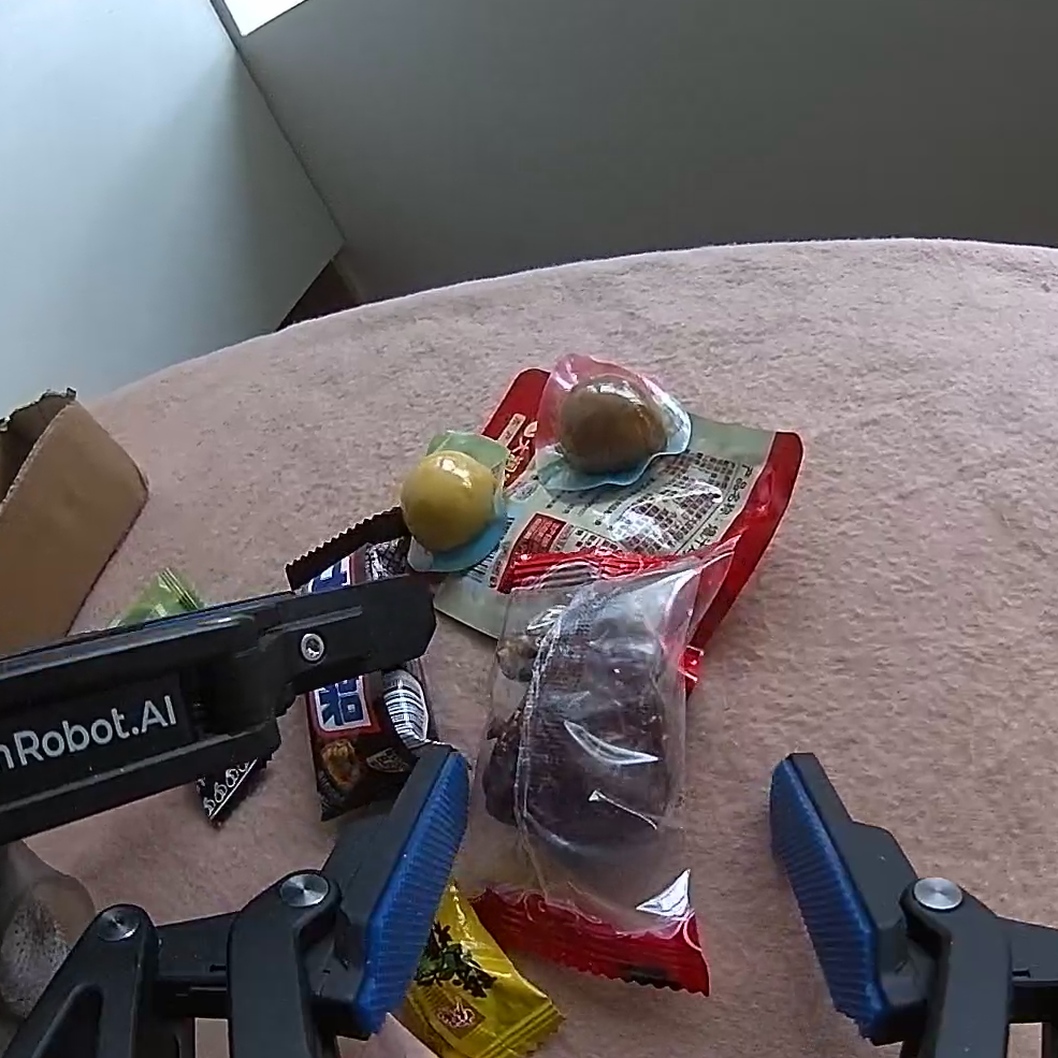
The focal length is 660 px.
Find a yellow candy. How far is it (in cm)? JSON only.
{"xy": [450, 489], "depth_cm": 16.6}
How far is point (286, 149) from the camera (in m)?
0.570
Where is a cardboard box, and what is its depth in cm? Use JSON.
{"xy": [45, 504], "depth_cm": 19.9}
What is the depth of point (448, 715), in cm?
15.2
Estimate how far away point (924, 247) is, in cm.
20.0
